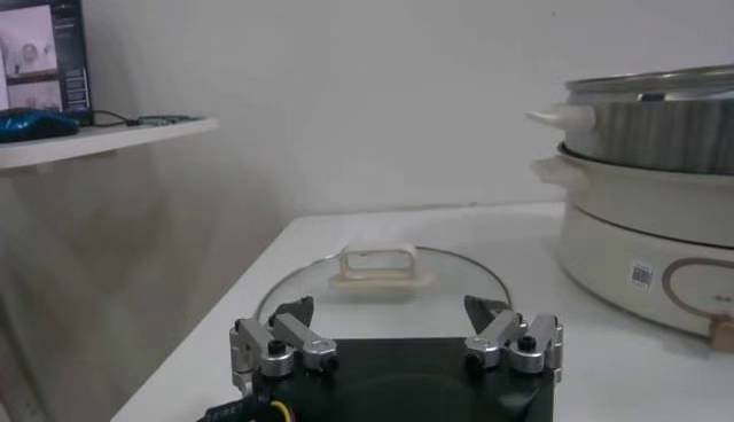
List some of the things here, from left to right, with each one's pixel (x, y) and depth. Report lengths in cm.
- blue computer mouse: [16, 125], 44.4 cm
- computer monitor: [44, 60], 70.7 cm
- glass pot lid: [361, 291], 45.5 cm
- cream electric pot: [699, 209], 29.2 cm
- glass pot lid: [716, 77], 26.6 cm

